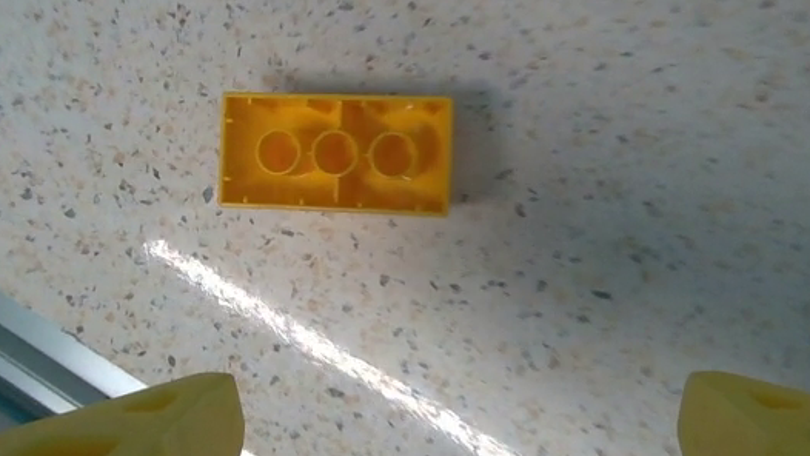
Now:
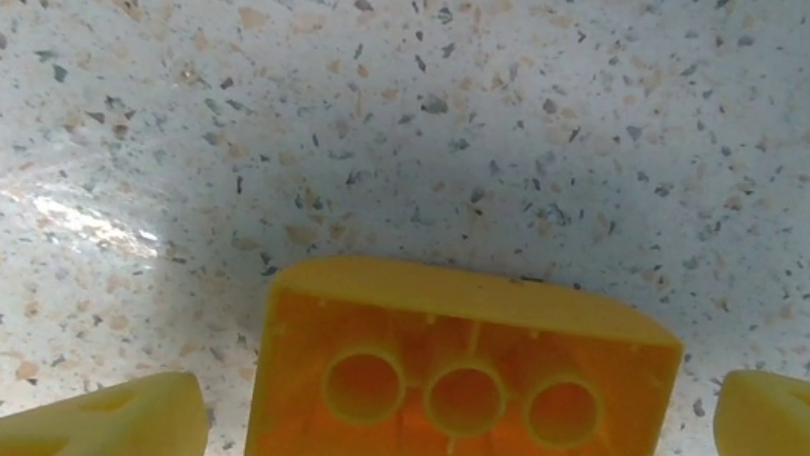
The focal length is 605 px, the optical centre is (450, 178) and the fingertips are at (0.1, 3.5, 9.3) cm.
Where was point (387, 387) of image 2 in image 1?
[291, 151]
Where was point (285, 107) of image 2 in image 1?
[266, 8]
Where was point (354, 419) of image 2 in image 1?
[275, 172]
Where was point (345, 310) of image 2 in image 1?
[264, 106]
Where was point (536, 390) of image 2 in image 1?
[374, 142]
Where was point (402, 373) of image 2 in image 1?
[298, 141]
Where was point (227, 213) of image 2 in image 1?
[231, 68]
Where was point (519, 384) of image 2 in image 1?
[364, 140]
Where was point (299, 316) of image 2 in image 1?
[239, 111]
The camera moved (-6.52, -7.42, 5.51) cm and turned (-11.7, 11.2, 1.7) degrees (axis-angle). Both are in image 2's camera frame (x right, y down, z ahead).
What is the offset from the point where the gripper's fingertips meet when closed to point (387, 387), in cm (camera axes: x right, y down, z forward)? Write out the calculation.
Match in image 1: (291, 151)
Lens distortion: small
With the camera's turn undone = (291, 151) rotated by (11.7, -11.2, -1.7) degrees = (145, 24)
Shift in y = 24 − 387 = -363 px
Pixels from centre = 24 − 178 = -154 px
Depth = (focal length × move down − pixels from centre × move ahead) ÷ shift = (605 × (-7.42) − (-154) × 5.51) ÷ (-363) = (-4489.1 − (-848.54)) ÷ (-363) = -3640.56 ÷ (-363) = 10.0 cm
Right of the camera = (x − centre x) × depth ÷ focal length = (387 − 450) × 10.0 ÷ 605 = -1.0 cm
Down from the camera = (y − centre y) × depth ÷ focal length = (387 − 178) × 10.0 ÷ 605 = 3.5 cm
From the fingertips = (right, down, depth) − fingertips = (-1.0, 3.5, 10.0) − (0.1, 3.5, 9.3) = (-1.1, 0.0, 0.7) cm
Would closing now pinch that exact spot? maybe
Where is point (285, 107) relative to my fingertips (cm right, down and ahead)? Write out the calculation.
Match in image 1: (266, 8)
Lens distortion: small
With the camera's turn undone = (266, 8) rotated by (11.7, -11.2, -1.7) degrees = (94, -150)
Shift in y = -150 − 107 = -257 px
Pixels from centre = -150 − 178 = -328 px
Depth = (focal length × move down − pixels from centre × move ahead) ÷ shift = (605 × (-7.42) − (-328) × 5.51) ÷ (-257) = (-4489.1 − (-1807.28)) ÷ (-257) = -2681.82 ÷ (-257) = 10.4 cm
Right of the camera = (x − centre x) × depth ÷ focal length = (285 − 450) × 10.4 ÷ 605 = -2.8 cm
Down from the camera = (y − centre y) × depth ÷ focal length = (107 − 178) × 10.4 ÷ 605 = -1.2 cm
From the fingertips = (right, down, depth) − fingertips = (-2.8, -1.2, 10.4) − (0.1, 3.5, 9.3) = (-2.9, -4.7, 1.1) cm
Would closing now pinch that exact spot? no
